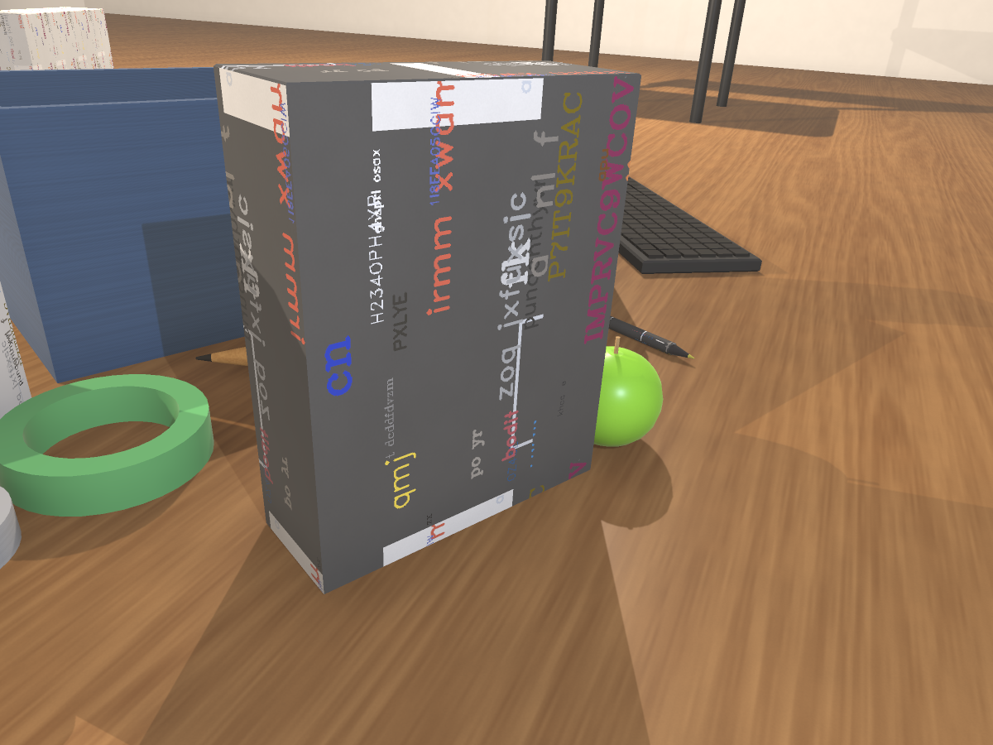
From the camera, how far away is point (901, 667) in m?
0.305

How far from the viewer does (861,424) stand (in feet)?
1.595

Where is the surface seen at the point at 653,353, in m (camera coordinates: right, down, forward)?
(0.121, -0.015, 0.569)

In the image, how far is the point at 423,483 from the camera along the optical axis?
1.108 ft

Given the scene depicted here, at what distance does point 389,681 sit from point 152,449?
0.181 m

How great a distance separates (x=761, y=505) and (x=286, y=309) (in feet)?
0.896

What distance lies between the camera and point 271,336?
294mm

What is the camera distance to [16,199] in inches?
16.85

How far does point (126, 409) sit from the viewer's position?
1.445 ft

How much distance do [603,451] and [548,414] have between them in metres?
0.079

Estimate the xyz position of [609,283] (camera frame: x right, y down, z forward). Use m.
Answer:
(0.056, -0.044, 0.368)

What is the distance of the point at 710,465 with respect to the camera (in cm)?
43.3

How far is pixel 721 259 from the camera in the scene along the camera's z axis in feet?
2.443

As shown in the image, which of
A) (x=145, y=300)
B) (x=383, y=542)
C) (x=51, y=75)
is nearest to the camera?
(x=383, y=542)

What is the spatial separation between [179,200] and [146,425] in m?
0.154

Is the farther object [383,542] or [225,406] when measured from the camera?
[225,406]

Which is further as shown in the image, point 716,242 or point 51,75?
point 716,242

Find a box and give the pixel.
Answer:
(420, 289)
